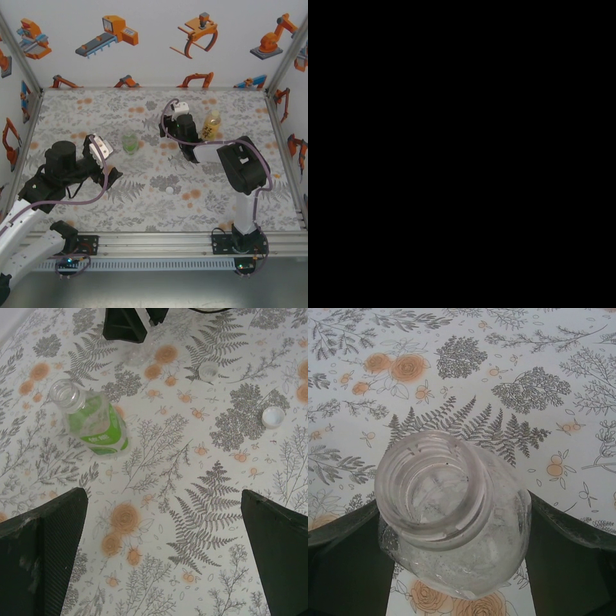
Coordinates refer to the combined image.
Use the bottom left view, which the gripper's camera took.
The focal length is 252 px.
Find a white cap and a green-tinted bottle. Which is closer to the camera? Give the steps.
White cap: pixel (272, 417), depth ≈ 37.0 cm
Green-tinted bottle: pixel (92, 420), depth ≈ 30.1 cm
Comparison: 30.1 < 37.0
Closer to the camera: green-tinted bottle
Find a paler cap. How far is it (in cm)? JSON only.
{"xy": [208, 370], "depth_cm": 41.9}
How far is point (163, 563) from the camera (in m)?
0.349
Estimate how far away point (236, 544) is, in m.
0.338
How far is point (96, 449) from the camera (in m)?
0.363
